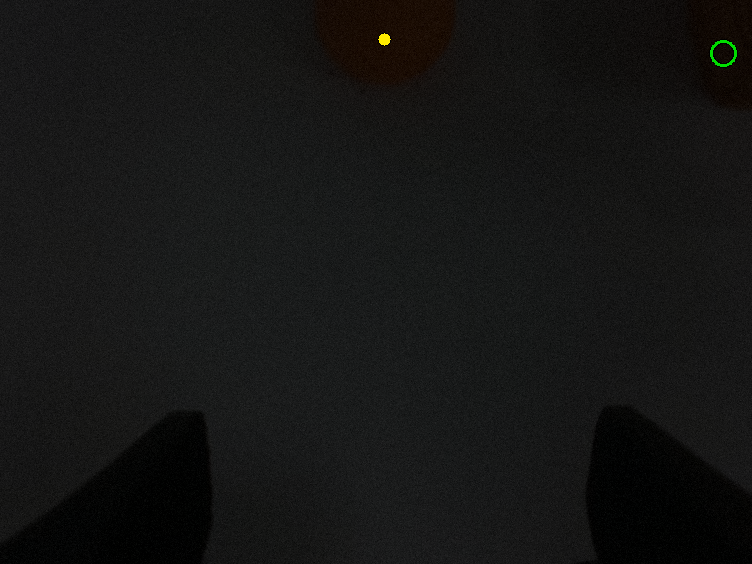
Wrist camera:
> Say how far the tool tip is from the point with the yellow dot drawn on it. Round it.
Roughly 31 centimeters
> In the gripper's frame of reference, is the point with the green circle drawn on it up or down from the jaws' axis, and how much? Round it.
4 centimeters up
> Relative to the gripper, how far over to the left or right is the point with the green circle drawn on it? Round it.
18 centimeters right
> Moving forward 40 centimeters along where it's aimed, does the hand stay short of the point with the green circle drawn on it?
No
